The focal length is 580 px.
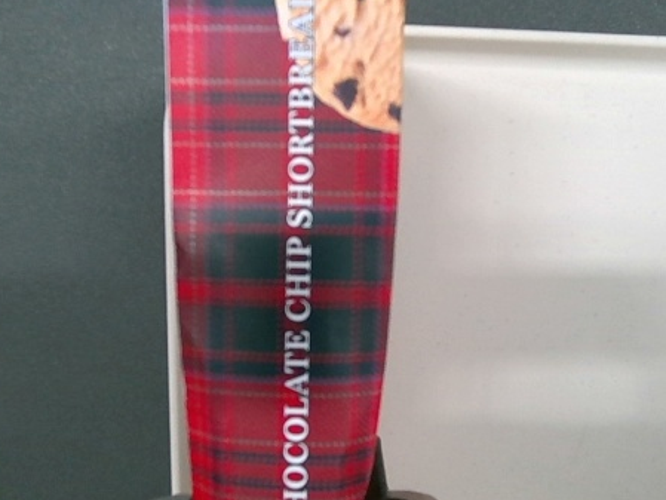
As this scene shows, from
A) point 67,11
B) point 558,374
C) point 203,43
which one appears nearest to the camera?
point 203,43

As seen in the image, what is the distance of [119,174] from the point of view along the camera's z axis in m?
0.19

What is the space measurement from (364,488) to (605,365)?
5.58 inches

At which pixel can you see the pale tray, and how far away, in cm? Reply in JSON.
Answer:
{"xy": [601, 284], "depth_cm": 20.2}

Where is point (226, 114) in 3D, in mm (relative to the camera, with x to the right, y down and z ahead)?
(-16, -20, 86)

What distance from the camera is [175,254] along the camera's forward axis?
9.1cm

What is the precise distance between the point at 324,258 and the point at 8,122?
0.15 meters

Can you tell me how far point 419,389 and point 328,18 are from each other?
15.2 centimetres

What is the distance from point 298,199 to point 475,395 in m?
0.14

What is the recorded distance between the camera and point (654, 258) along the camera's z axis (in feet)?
0.66

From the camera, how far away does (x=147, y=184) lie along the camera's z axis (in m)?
0.20

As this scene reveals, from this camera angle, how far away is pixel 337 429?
9.4 centimetres

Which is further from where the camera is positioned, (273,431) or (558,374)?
(558,374)

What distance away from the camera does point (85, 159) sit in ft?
0.63

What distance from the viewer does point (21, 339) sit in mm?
202

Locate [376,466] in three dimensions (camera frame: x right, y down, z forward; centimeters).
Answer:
(1.0, 5.1, 13.2)

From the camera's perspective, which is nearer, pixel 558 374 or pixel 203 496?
pixel 203 496

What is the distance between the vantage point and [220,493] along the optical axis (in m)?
0.10

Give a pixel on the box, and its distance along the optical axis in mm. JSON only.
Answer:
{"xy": [291, 239], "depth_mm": 89}
